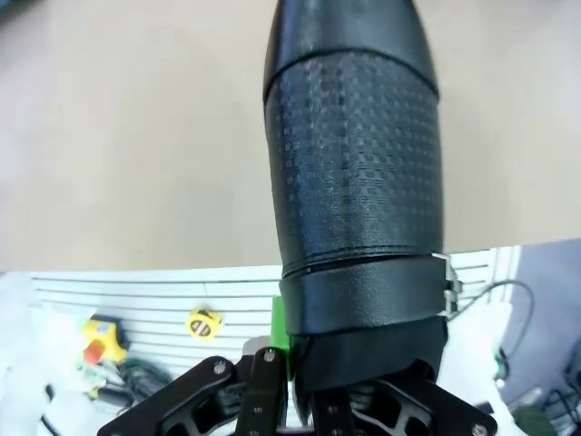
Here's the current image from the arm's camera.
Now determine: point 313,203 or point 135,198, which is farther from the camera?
point 135,198
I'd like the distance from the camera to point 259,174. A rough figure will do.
roughly 31 cm
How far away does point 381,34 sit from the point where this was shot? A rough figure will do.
roughly 10 cm
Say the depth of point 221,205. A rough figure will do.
roughly 33 cm
